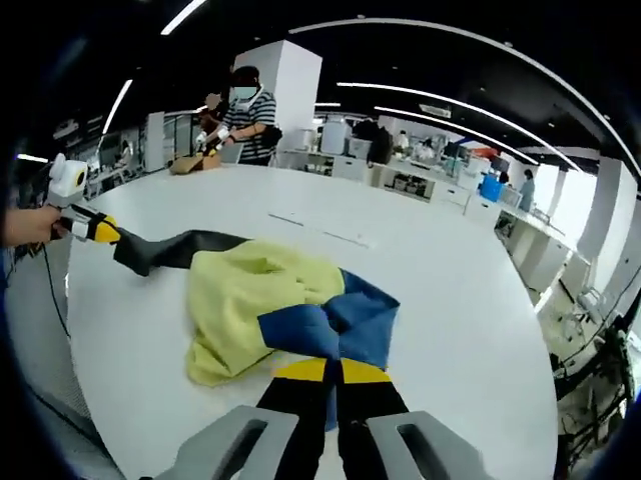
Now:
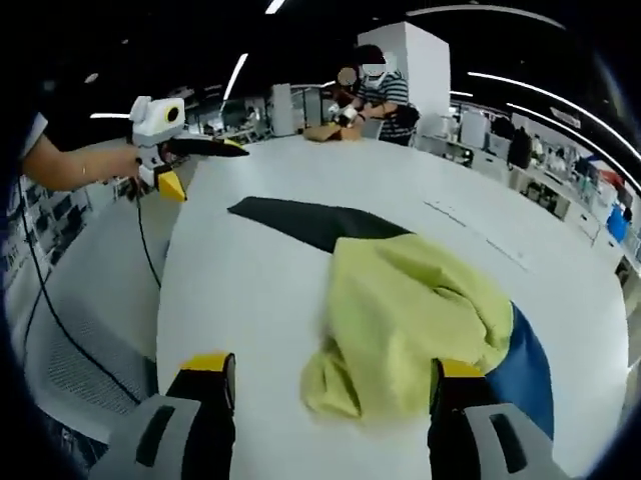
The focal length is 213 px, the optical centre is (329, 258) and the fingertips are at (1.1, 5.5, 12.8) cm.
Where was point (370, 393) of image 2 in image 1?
[226, 349]
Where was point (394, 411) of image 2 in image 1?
[246, 354]
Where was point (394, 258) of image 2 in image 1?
[232, 259]
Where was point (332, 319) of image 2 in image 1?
[194, 315]
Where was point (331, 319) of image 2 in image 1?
[193, 315]
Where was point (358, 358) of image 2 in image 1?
[211, 328]
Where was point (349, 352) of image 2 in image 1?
[206, 329]
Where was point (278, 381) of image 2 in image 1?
[168, 369]
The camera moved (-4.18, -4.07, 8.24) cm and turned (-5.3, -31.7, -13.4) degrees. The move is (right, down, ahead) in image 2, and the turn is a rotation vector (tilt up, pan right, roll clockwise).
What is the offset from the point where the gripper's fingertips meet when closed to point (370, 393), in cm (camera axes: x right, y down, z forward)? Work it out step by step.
Match in image 1: (226, 349)
Lens distortion: too large to triangulate
Depth: about 15.2 cm
Right of the camera: about 3.5 cm
Down from the camera: about 11.5 cm
Offset = (right, down, depth) - fingertips = (3.5, 11.5, 15.2) - (1.1, 5.5, 12.8) = (2.4, 6.0, 2.4) cm
If I closed now, would that point be between the fingertips? no
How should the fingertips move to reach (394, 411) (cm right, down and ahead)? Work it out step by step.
Match in image 1: (246, 354)
Lens distortion: too large to triangulate
Depth: about 13.7 cm
Right of the camera: about 5.4 cm
Down from the camera: about 12.7 cm
Offset = (right, down, depth) - fingertips = (5.4, 12.7, 13.7) - (1.1, 5.5, 12.8) = (4.3, 7.2, 0.9) cm
If I closed now, would that point be between the fingertips? no
